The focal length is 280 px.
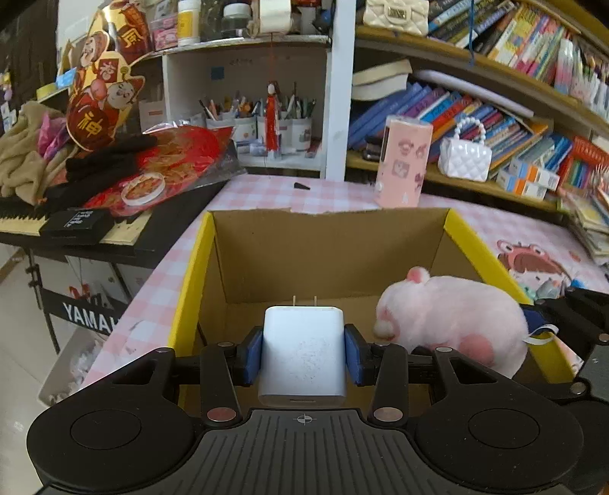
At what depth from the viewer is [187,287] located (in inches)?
6.36

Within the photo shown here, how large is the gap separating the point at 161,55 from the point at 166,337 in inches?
25.49

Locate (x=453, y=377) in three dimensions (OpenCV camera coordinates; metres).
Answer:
(0.044, 0.034, 0.072)

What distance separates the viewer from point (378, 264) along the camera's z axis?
29.5 centimetres

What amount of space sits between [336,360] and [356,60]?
0.629m

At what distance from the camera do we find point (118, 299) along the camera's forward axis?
104.0 centimetres

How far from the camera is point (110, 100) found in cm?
46.4

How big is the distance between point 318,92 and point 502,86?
20.14 inches

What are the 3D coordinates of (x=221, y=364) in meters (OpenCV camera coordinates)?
(-0.027, 0.033, 0.085)

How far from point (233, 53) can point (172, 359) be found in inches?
35.35

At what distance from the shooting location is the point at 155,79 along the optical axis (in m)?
0.559

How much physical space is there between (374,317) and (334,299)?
0.049 m

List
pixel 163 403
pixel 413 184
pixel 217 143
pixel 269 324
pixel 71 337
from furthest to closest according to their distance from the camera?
1. pixel 71 337
2. pixel 217 143
3. pixel 413 184
4. pixel 269 324
5. pixel 163 403

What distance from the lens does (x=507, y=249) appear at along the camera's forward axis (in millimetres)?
426

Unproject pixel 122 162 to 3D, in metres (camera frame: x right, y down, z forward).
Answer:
(-0.382, -0.207, 0.474)

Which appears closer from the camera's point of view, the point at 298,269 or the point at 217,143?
the point at 298,269

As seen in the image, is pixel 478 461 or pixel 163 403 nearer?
pixel 478 461

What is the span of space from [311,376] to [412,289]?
8.9 cm

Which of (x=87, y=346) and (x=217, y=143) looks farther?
(x=87, y=346)

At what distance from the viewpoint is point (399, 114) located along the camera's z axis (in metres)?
0.553

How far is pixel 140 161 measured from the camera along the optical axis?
1.645 feet

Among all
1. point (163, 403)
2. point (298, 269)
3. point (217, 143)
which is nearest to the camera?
point (163, 403)

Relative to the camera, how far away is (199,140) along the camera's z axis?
0.546 m
